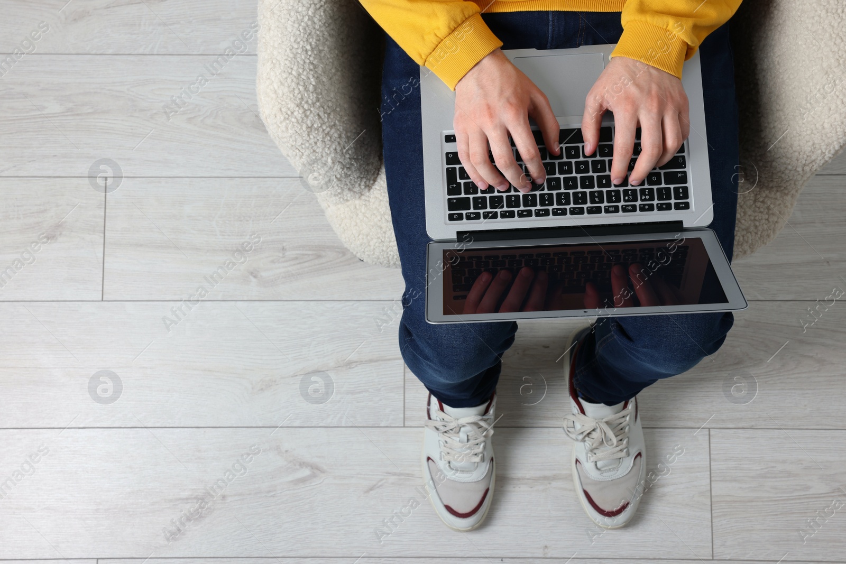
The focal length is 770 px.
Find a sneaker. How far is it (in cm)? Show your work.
Pixel: (604, 451)
Edges: (579, 331), (621, 525)
Span in the image = √((621 - 579)² + (525 - 331)²) = 198 px
Physical span ≈ 30.1 cm
Distance from the camera = focal length × physical span / span in the image = 770 × 30.1 / 198 = 117.1 cm
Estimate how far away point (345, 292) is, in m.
1.24
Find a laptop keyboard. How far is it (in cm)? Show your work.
Pixel: (570, 185)
Edges: (447, 190), (687, 178)
Span in the image = √((687 - 447)² + (190 - 178)²) = 240 px
Physical span ≈ 27.0 cm
Distance from the camera = focal length × physical span / span in the image = 770 × 27.0 / 240 = 86.6 cm
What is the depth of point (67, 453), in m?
1.20
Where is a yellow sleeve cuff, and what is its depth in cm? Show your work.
Pixel: (462, 50)
Edges: (435, 74), (486, 26)
Span in the image = √((486 - 435)² + (74 - 26)²) = 70 px
Physical span ≈ 7.7 cm
Distance from the camera = focal length × physical span / span in the image = 770 × 7.7 / 70 = 84.7 cm
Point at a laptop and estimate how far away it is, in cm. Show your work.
Pixel: (572, 215)
Edges: (425, 197), (714, 235)
Span in the image = √((714 - 425)² + (235 - 197)²) = 291 px
Physical span ≈ 32.6 cm
Distance from the camera = focal length × physical span / span in the image = 770 × 32.6 / 291 = 86.3 cm
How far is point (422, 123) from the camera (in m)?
0.86
